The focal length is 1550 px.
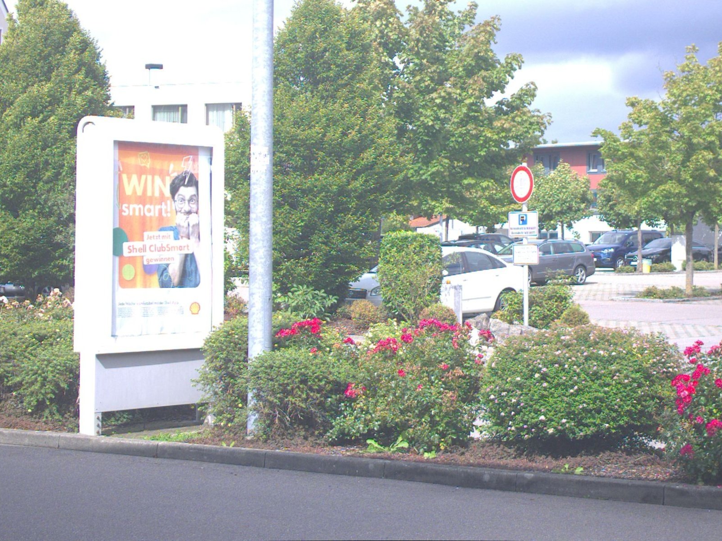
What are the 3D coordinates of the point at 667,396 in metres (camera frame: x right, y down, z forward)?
(2.04, 0.84, 10.29)

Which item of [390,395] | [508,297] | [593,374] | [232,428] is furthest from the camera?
[508,297]

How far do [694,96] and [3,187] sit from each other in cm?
1706

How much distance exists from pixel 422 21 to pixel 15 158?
904 cm

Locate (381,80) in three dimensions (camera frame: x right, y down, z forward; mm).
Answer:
(354, -3339, 27269)

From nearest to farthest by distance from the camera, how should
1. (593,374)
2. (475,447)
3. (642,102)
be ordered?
(593,374)
(475,447)
(642,102)

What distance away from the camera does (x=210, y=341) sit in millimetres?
13825

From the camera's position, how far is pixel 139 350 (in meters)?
13.3

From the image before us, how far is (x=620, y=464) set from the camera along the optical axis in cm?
1024

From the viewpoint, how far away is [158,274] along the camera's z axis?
13.4m

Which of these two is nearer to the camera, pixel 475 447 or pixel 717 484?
pixel 717 484

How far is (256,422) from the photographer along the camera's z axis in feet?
40.5

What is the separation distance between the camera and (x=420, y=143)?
3005cm

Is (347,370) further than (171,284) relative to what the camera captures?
No

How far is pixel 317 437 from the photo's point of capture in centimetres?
1171

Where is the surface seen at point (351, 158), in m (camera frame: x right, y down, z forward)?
(-0.16, -1.91, 26.55)

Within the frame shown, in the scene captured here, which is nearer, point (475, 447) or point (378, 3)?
point (475, 447)

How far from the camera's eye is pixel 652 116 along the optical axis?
40.2 metres

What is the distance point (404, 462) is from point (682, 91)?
29758 millimetres

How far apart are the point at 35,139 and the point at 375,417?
874 inches

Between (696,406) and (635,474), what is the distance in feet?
3.37

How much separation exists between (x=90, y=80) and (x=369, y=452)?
907 inches

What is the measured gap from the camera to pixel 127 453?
11.7m
